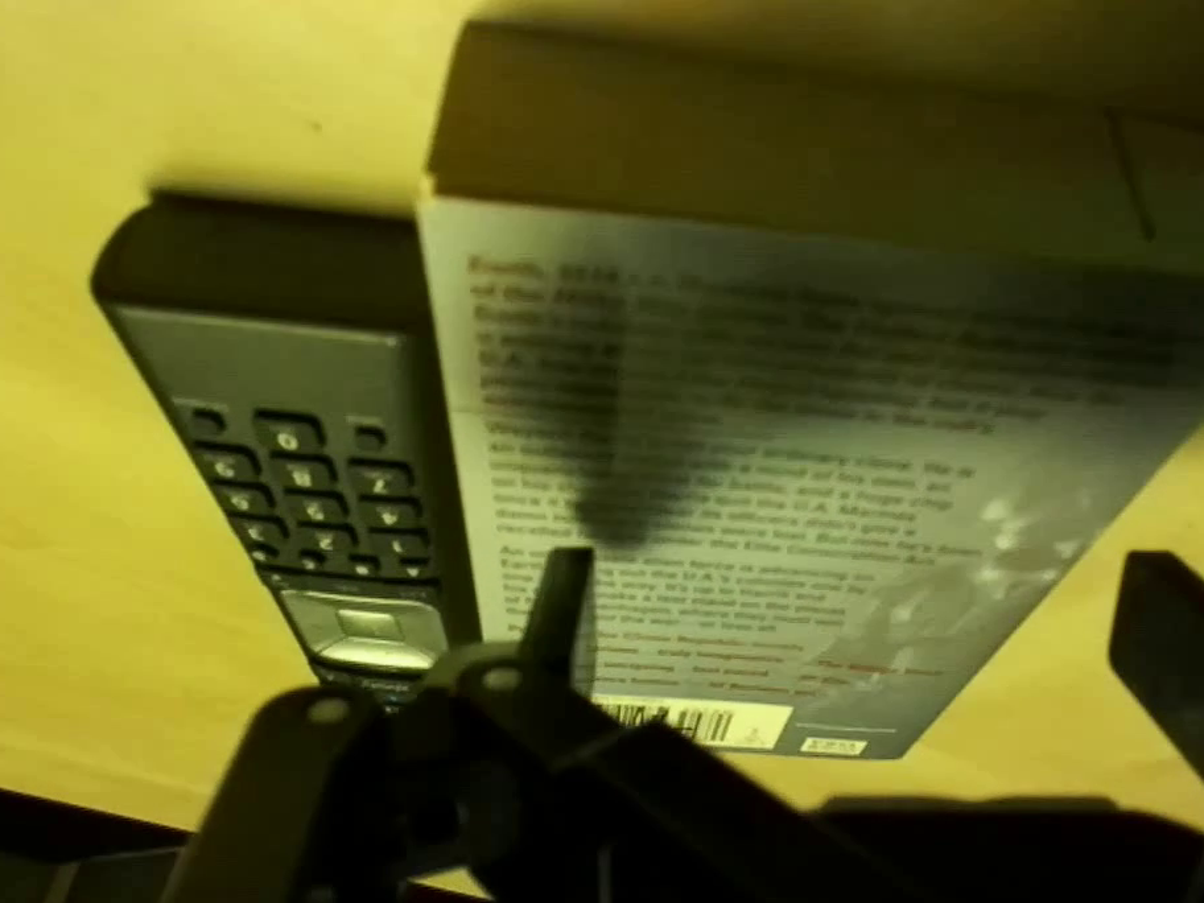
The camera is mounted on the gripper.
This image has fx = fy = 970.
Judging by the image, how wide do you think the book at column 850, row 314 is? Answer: It's about 10.0 centimeters across.
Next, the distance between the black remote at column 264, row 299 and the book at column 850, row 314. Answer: Roughly 8.3 centimeters in a straight line.
